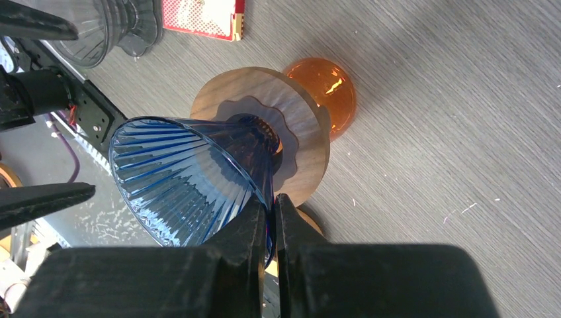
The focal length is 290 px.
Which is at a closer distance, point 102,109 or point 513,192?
point 513,192

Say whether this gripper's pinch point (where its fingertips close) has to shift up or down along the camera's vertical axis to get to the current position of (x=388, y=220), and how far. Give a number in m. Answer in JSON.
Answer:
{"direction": "down", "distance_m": 0.048}

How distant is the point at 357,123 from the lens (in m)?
0.296

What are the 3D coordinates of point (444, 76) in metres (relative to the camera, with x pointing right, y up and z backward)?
(0.147, 0.075, -0.248)

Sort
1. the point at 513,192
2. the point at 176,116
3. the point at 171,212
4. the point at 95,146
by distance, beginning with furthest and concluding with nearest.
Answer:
the point at 95,146
the point at 176,116
the point at 513,192
the point at 171,212

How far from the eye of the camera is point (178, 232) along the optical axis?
0.164m

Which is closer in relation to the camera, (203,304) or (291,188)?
(203,304)

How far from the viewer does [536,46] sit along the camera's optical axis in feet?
0.711

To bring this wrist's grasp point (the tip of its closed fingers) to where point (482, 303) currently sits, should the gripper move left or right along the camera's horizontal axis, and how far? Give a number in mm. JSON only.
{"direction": "right", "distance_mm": 26}

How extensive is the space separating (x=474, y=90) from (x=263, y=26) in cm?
20.5

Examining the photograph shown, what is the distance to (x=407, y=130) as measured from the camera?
279 millimetres

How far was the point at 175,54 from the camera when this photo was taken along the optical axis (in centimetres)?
35.0

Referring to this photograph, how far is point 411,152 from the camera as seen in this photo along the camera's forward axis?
0.287 m

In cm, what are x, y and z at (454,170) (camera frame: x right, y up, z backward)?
(17.3, -0.8, -27.7)

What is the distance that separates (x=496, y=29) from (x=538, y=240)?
0.203m

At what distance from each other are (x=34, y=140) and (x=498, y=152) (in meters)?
0.746

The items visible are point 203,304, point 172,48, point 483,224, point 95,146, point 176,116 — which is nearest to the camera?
point 203,304

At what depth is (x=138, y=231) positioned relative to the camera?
544 mm

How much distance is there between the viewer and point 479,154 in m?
0.263

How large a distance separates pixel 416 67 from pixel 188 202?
224mm

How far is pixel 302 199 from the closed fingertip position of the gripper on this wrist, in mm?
44

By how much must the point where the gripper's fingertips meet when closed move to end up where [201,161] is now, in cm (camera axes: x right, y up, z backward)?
(-4.4, 1.8, -2.7)

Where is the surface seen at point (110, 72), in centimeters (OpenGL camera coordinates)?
(-23.8, 12.9, -40.6)

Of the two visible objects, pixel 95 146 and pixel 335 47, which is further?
pixel 95 146

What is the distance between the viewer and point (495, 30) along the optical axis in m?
0.222

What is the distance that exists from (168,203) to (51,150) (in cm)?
53.8

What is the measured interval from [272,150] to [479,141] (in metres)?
0.206
